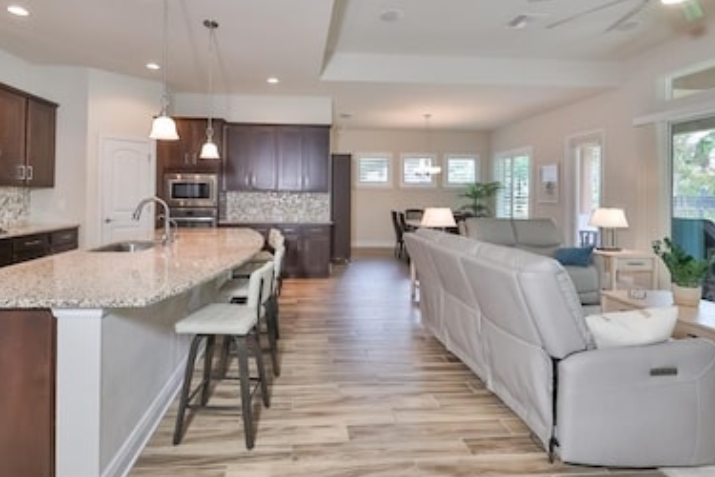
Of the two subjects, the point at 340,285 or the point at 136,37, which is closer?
the point at 136,37

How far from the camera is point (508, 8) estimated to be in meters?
4.21

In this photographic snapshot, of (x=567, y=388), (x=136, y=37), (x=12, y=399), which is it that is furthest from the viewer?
(x=136, y=37)

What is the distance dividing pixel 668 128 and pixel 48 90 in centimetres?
791

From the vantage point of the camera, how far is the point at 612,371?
214 centimetres

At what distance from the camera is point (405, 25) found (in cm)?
462

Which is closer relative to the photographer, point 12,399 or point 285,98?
point 12,399

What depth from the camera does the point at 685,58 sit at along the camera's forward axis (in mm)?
5253

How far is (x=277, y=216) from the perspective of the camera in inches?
278

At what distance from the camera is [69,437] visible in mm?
1755

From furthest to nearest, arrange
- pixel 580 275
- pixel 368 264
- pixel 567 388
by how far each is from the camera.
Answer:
1. pixel 368 264
2. pixel 580 275
3. pixel 567 388

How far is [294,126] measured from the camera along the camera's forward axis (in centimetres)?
676

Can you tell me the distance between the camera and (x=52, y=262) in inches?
95.1

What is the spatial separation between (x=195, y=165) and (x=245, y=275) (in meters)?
3.38

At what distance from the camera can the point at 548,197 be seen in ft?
27.9

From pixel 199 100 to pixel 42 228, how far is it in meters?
3.05

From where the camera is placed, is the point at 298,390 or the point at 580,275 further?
the point at 580,275

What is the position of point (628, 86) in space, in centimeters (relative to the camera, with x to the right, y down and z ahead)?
(375, -218, 621)

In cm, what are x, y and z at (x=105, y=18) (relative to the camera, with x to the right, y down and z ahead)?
(-229, -201, 360)

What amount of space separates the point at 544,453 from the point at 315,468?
3.75ft

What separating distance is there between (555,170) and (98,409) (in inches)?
320

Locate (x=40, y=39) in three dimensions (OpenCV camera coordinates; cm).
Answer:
(-329, -208, 409)

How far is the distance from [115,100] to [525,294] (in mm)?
5636
